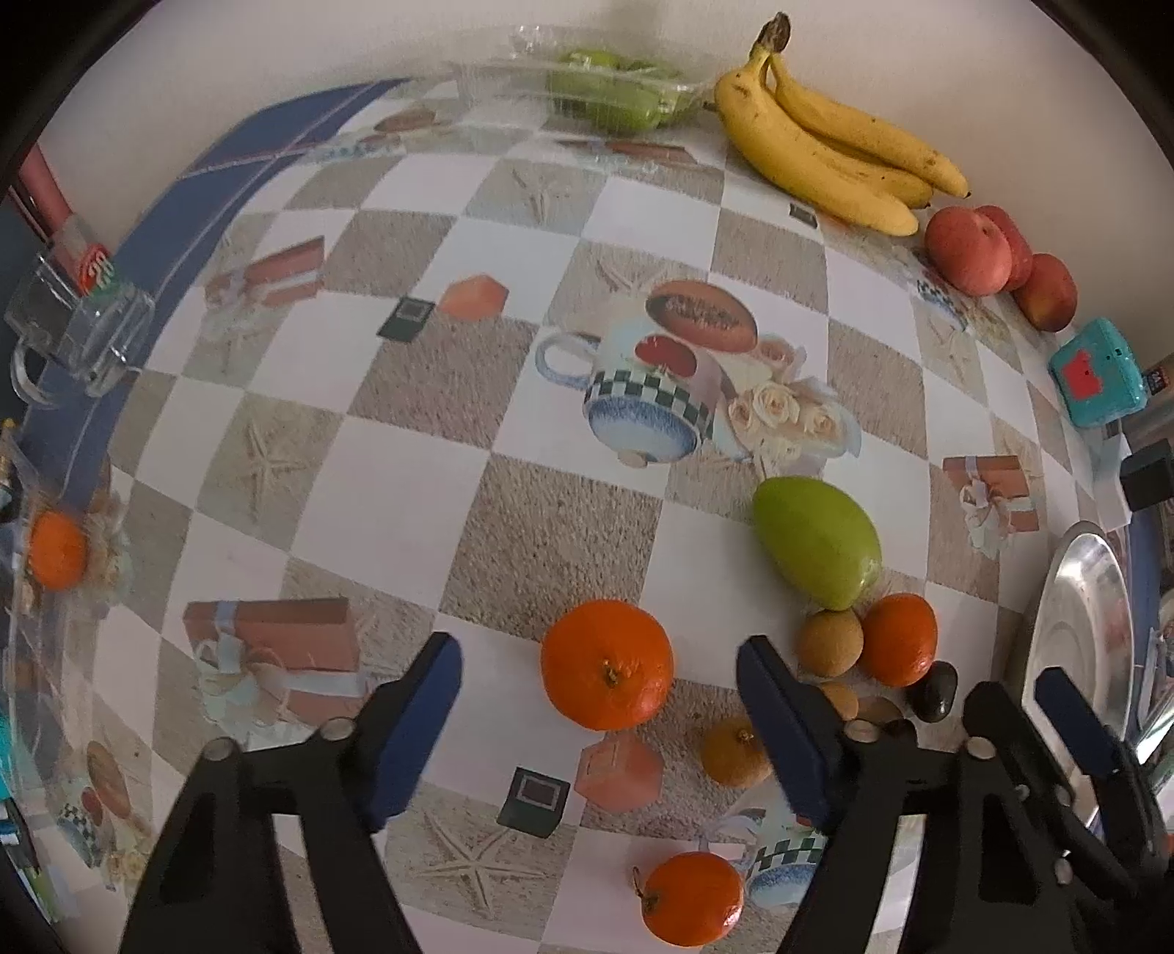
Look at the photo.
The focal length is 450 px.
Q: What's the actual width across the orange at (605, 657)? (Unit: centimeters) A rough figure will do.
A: Probably around 4 cm.
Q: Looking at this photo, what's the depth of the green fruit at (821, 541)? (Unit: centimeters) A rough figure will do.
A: It's roughly 13 cm from the lens.
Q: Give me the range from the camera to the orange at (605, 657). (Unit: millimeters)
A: Somewhere near 117 mm.
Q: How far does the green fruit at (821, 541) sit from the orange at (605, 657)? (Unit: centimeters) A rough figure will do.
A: Roughly 8 cm.
